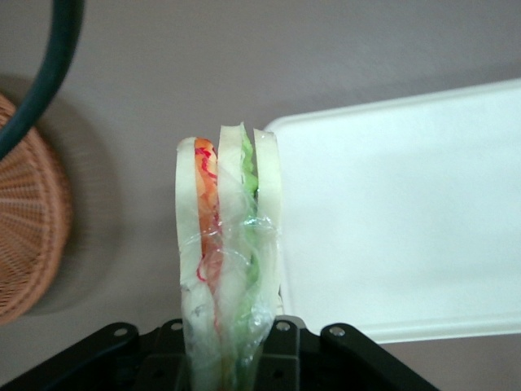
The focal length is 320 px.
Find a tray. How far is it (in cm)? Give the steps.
Position in the image: (407, 221)
Endpoints: (392, 100), (410, 341)
Size in the image = √((410 − 392)² + (341 − 100)²) = 242 px
True size ≈ 27.1 cm
Depth = focal length × true size ÷ size in the image = 320 × 27.1 ÷ 242 = 35.8 cm
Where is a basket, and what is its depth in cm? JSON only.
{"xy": [25, 236], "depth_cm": 37.1}
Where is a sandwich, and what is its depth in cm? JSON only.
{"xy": [229, 244], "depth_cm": 14.0}
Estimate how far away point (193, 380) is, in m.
0.110
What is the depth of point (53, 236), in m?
0.320
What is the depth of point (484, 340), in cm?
35.6
